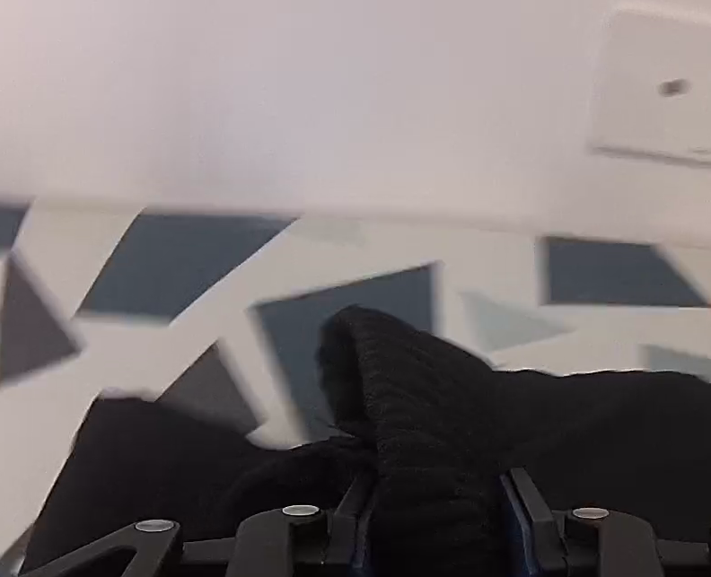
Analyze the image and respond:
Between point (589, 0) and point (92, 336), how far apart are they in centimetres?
34.2

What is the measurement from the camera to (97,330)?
1.150 ft

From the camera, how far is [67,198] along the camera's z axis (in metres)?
0.479

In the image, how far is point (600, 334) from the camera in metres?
0.348

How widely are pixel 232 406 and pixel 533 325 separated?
164 mm

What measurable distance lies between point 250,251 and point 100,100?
0.548 ft

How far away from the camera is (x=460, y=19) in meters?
0.382

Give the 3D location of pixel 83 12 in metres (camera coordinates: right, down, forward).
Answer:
(-0.192, -0.190, 0.411)

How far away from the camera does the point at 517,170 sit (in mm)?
428

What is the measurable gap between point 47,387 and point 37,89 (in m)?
0.250

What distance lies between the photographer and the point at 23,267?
1.322 feet

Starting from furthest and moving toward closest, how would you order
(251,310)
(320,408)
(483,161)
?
(483,161), (251,310), (320,408)

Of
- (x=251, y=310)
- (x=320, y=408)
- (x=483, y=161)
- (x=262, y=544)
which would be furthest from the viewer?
(x=483, y=161)

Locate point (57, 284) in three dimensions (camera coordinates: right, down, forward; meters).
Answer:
(-0.184, -0.005, 0.388)

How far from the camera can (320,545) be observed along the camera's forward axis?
94 mm

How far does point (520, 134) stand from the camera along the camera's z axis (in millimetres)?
414

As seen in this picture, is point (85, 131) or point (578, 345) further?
point (85, 131)

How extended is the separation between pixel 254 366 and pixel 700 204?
31.0 centimetres

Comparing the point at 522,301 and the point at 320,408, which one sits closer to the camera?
the point at 320,408

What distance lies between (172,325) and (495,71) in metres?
0.242

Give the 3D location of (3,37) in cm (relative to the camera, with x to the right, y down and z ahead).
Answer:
(-26.6, -18.6, 42.7)

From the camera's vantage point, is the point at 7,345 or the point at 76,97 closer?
the point at 7,345

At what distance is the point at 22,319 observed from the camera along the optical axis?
36.0 centimetres
